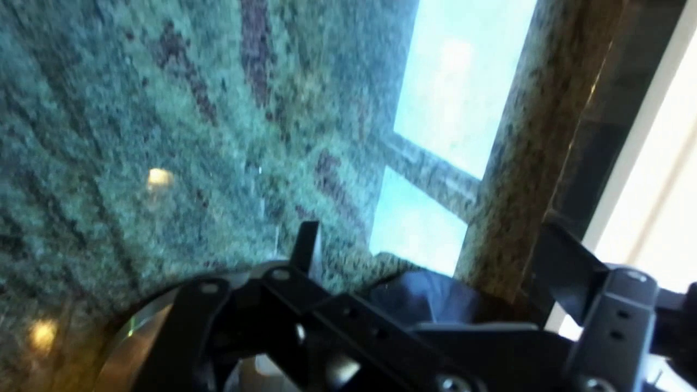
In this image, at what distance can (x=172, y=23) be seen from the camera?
0.231 m

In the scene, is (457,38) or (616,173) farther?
(616,173)

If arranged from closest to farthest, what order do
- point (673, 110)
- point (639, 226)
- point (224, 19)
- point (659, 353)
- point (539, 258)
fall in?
point (659, 353) < point (539, 258) < point (224, 19) < point (673, 110) < point (639, 226)

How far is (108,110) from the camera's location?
0.772ft

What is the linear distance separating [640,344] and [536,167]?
0.348m

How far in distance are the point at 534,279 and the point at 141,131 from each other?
1.342 ft

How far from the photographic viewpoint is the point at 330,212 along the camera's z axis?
0.324 meters

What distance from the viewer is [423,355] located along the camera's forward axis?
77 millimetres

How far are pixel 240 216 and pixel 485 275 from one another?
27.8cm

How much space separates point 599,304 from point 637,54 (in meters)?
0.367

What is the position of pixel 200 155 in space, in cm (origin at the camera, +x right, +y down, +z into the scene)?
(-10.1, -2.8, 26.6)

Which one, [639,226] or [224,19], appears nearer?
[224,19]

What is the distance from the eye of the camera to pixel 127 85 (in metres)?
0.234

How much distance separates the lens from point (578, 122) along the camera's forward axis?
15.72 inches

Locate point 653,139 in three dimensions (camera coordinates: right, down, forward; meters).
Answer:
(0.272, -0.052, 0.361)

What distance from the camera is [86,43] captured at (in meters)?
0.219

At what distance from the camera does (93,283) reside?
273mm

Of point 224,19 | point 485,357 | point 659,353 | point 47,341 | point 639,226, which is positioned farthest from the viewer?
point 639,226

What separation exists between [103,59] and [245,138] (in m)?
0.090

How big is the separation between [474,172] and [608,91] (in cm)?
15.4

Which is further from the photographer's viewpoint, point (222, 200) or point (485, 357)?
point (222, 200)

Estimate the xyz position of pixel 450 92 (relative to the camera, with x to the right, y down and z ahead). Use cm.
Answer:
(8.0, -8.5, 32.4)

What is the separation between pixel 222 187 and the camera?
11.05 inches
